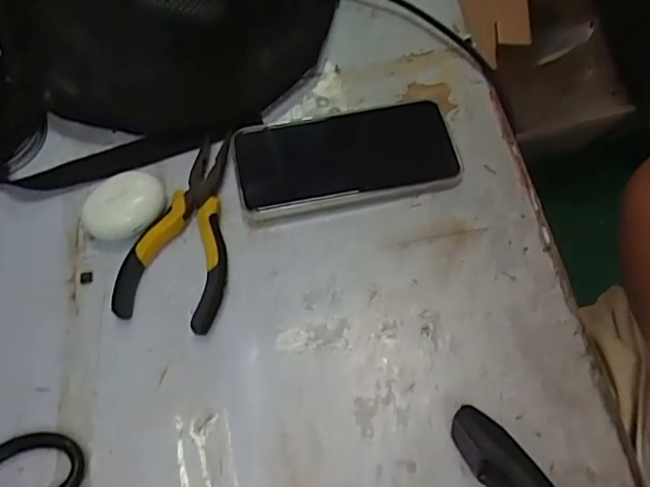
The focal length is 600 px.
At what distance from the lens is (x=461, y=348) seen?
0.386m

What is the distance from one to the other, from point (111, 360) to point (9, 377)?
0.212ft

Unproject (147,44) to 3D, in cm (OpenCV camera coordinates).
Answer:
(-13.8, -15.4, 46.3)

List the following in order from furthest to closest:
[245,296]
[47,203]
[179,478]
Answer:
[47,203]
[245,296]
[179,478]

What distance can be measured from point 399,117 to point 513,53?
85.8 centimetres

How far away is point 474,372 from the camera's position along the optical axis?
37.9 cm

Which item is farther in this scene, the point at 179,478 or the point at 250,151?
the point at 250,151

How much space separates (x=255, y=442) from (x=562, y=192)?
121.6 centimetres

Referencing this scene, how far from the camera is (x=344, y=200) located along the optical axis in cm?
43.0

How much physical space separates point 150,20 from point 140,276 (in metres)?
0.192

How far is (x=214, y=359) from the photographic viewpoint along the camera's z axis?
15.00 inches

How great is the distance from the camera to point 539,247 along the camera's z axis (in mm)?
420

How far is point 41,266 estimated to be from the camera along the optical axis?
42.3 centimetres

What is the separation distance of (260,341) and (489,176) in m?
0.209

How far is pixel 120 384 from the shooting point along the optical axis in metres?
0.381

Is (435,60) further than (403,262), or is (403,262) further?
(435,60)

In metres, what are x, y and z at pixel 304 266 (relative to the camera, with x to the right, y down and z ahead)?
(-0.014, 0.016, 0.419)

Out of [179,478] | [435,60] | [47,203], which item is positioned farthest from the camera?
[435,60]

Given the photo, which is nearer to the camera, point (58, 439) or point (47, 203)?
point (58, 439)

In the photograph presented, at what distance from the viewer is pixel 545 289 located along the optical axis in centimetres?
40.4

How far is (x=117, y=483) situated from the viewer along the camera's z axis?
354mm

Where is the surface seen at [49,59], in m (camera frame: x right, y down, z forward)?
(-0.215, -0.144, 0.467)

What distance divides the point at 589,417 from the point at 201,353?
0.245 m
